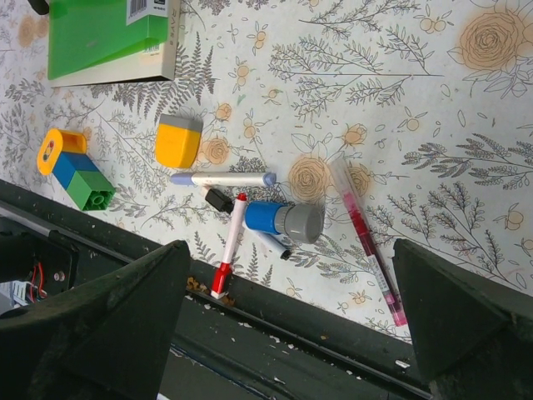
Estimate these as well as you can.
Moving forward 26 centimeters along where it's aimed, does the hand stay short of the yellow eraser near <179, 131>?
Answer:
no
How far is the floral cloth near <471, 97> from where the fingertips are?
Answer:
19.8 centimeters
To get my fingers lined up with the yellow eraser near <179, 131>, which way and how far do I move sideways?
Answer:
left: 11.3 centimeters
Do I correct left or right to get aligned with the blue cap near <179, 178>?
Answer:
left
